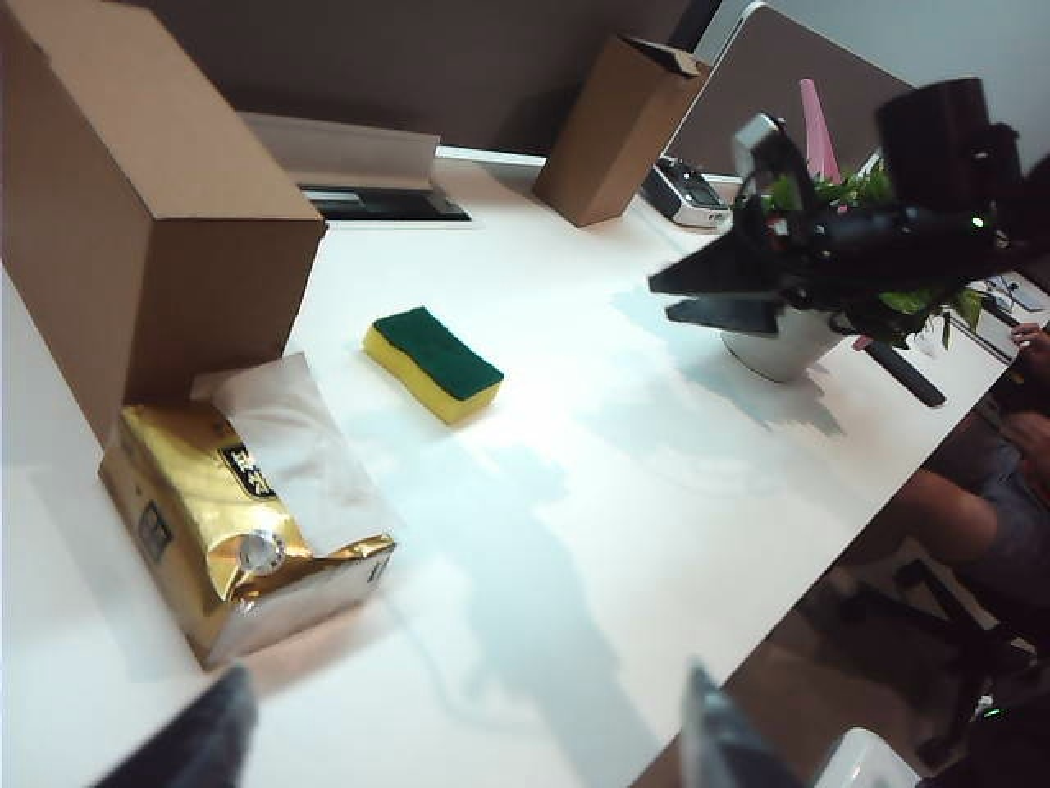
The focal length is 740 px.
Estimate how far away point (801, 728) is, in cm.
171.4
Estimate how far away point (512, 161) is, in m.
1.148
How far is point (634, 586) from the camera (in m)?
0.566
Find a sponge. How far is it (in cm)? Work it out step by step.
Pixel: (447, 376)
Edge pixels: (379, 318), (483, 406)
Apparent span = sqrt((483 - 379)**2 + (406 - 318)**2) = 136 px
Real span ~ 11.3 cm
Distance = focal length * real span / apparent span = 740 * 11.3 / 136 = 61.5 cm
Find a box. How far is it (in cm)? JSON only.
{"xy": [161, 238], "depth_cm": 34.6}
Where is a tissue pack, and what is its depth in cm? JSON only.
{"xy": [238, 575], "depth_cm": 35.6}
